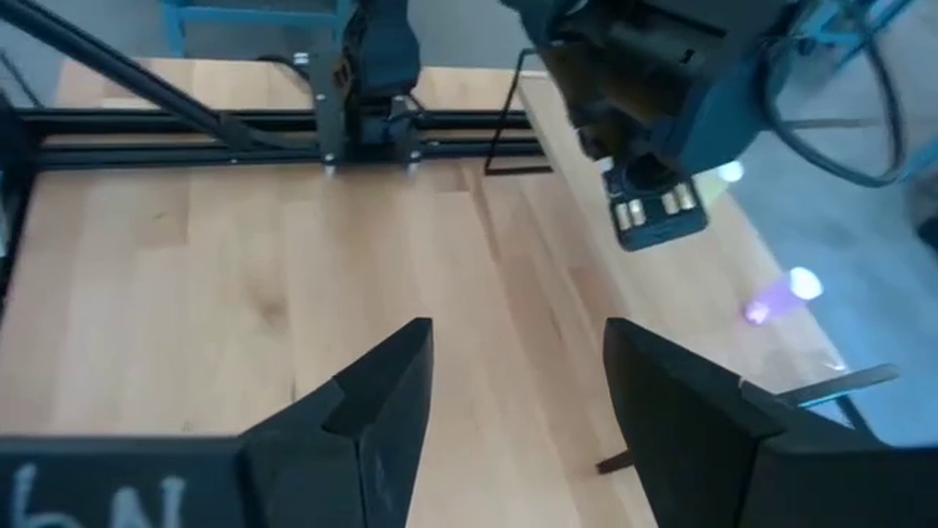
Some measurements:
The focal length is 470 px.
What lateral correction lines the TCP up with the white cap at pixel (806,285)?
Right: 267 mm
How much approach distance remains between the fingertips and the white cap at pixel (806,285)?
252 mm
